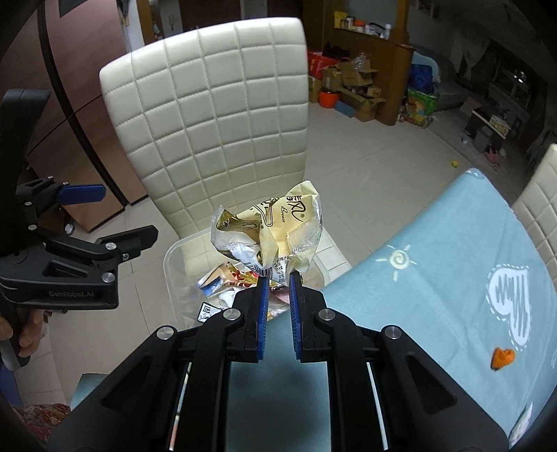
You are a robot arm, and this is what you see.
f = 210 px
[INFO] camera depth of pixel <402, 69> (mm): 1273
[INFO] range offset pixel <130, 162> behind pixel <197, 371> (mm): 284
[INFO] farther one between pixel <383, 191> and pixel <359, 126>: pixel <359, 126>
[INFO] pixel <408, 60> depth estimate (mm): 1187
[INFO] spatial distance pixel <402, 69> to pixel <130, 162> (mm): 2071
